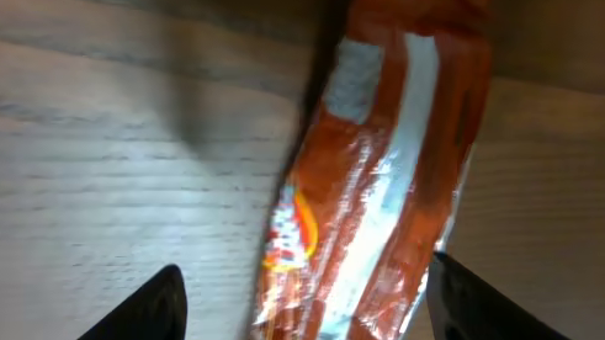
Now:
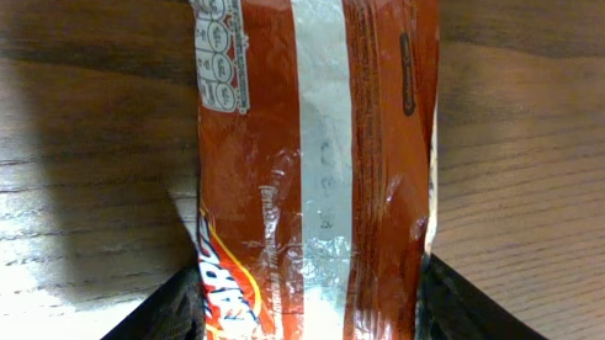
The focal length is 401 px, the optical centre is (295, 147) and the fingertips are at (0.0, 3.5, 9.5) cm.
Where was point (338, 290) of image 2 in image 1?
[375, 250]
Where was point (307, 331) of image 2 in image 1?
[340, 276]
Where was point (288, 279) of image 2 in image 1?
[342, 236]
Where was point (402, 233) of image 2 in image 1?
[427, 218]
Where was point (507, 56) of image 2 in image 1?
[544, 90]
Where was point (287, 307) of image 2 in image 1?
[333, 256]
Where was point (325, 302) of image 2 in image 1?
[362, 257]
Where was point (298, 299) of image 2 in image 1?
[343, 252]
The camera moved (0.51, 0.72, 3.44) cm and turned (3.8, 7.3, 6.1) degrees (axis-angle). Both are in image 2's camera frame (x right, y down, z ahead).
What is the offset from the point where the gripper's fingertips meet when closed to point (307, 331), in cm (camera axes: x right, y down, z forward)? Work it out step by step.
Match in image 1: (340, 276)
Lens distortion: small
Without the rotation = (340, 276) rotated by (-3.8, -7.3, -6.1) degrees = (304, 302)
Parallax in y = 302 - 331 = -29 px
Pixels from centre = 302 - 147 = 155 px
Depth = (focal length · move down - pixels from centre · move ahead) / parallax = (401 · 0.72 - 155 · 3.44) / (-29) = (288.72 - 533.2) / (-29) = -244.48 / (-29) = 8.4 cm
Right of the camera = (x - centre x) · depth / focal length = (307 - 295) · 8.4 / 401 = 0.3 cm
Down from the camera = (y - centre y) · depth / focal length = (331 - 147) · 8.4 / 401 = 3.9 cm
From the fingertips = (right, down, depth) - fingertips = (0.3, 3.9, 8.4) - (0.0, 3.5, 9.5) = (0.3, 0.4, -1.1) cm
Between the fingers? yes
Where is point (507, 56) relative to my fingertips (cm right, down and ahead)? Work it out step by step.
Match in image 1: (544, 90)
Lens distortion: small
Without the rotation = (544, 90) rotated by (-3.8, -7.3, -6.1) degrees = (471, 98)
Parallax in y = 98 - 56 = 42 px
Pixels from centre = 98 - 147 = -49 px
Depth = (focal length · move down - pixels from centre · move ahead) / parallax = (401 · 0.72 - (-49) · 3.44) / 42 = (288.72 - (-168.56)) / 42 = 457.28 / 42 = 10.9 cm
Right of the camera = (x - centre x) · depth / focal length = (507 - 295) · 10.9 / 401 = 5.8 cm
Down from the camera = (y - centre y) · depth / focal length = (56 - 147) · 10.9 / 401 = -2.5 cm
From the fingertips = (right, down, depth) - fingertips = (5.8, -2.5, 10.9) - (0.0, 3.5, 9.5) = (5.8, -6.0, 1.4) cm
Between the fingers? no
